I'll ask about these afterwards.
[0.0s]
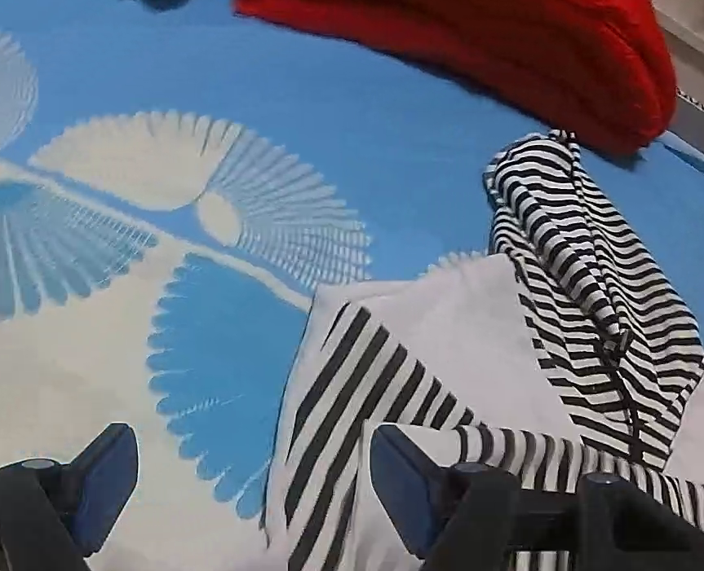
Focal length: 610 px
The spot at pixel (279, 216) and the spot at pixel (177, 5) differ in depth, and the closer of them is the spot at pixel (279, 216).
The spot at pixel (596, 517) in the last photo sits 3.3 inches from the camera.
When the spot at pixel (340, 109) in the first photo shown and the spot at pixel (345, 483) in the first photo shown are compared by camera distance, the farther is the spot at pixel (340, 109) in the first photo shown.
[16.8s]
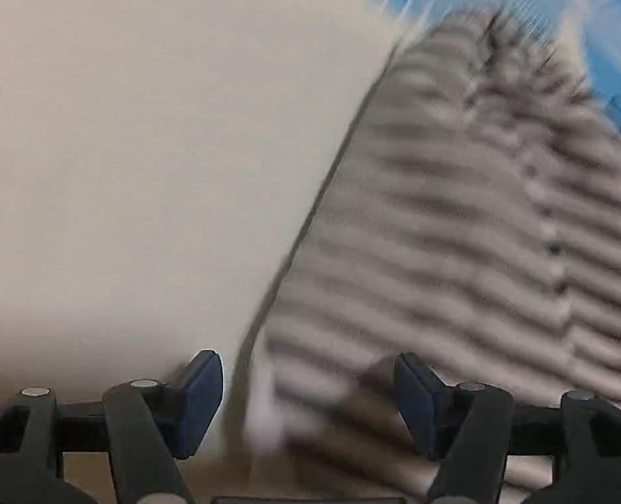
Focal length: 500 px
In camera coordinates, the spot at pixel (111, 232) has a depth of 7.4 inches.
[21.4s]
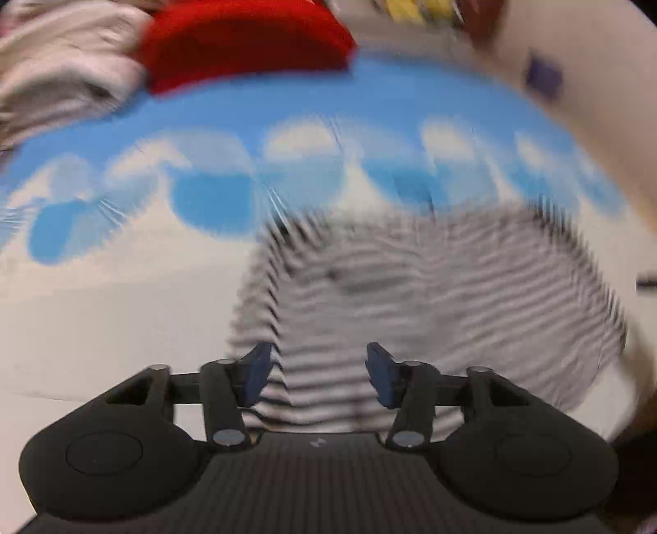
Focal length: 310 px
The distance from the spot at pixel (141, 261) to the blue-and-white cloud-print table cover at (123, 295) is 2.0 inches.
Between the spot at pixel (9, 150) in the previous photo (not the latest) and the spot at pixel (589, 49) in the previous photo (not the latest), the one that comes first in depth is the spot at pixel (9, 150) in the previous photo (not the latest).
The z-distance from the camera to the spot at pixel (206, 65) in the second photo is 8.5 inches.
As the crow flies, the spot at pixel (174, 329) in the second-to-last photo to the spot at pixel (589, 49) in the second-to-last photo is 16.3 inches.
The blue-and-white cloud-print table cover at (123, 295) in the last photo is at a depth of 12.2 inches.
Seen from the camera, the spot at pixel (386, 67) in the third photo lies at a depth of 32.2 inches.
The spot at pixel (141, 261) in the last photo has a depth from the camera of 13.3 inches.
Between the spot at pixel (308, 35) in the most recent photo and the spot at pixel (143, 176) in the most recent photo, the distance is 20.9 inches.
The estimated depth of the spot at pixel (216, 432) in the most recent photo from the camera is 2.4 inches.
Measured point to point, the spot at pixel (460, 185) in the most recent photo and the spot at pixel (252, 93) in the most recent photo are 20.2 inches apart.
